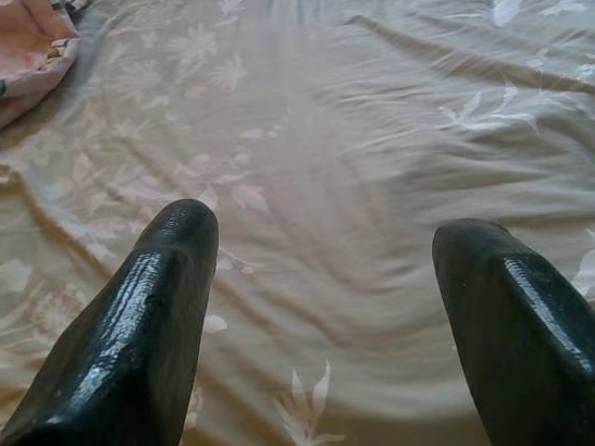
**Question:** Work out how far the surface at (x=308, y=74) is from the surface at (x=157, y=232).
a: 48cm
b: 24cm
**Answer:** a

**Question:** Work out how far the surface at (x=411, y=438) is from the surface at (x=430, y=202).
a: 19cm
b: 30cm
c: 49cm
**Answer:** a

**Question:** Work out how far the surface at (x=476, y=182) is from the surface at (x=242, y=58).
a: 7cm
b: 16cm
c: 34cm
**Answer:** c

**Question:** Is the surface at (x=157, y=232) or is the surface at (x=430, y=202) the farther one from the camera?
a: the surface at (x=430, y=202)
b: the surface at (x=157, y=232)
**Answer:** a

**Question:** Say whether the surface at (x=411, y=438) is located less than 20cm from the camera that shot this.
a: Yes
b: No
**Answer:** b

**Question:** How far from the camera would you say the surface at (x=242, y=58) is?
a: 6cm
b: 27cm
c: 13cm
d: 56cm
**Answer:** d

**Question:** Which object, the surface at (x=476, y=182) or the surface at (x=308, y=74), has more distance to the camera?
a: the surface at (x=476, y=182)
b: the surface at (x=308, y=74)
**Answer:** b

